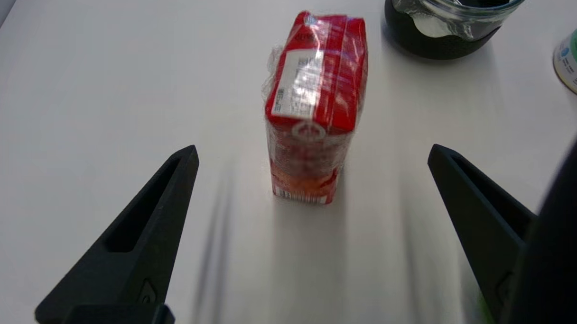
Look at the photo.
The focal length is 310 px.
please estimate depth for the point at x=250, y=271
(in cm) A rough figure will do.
16 cm
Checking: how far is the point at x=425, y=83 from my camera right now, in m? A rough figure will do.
0.21 m
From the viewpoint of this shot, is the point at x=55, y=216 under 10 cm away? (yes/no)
No
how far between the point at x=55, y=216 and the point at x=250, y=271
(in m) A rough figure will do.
0.12 m
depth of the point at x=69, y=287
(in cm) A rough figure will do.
7 cm
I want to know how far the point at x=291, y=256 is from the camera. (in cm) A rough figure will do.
17 cm
